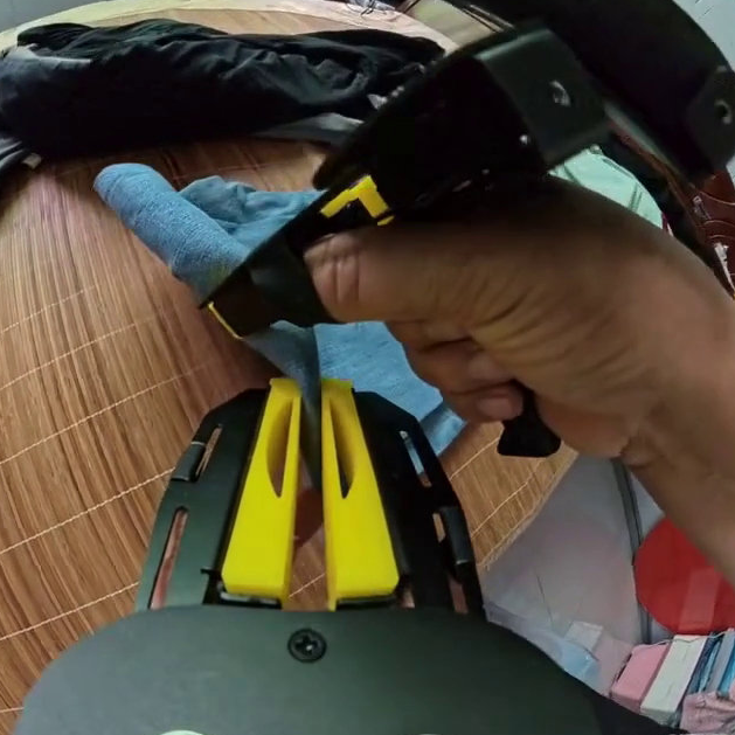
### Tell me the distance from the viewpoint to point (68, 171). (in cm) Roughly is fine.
29 cm

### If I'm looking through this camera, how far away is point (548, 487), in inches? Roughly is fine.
19 in

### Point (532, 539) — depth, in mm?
1394 mm

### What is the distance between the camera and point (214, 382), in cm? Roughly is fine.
31 cm

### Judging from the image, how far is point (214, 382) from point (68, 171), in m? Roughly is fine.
0.40 m

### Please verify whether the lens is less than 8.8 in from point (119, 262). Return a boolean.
false

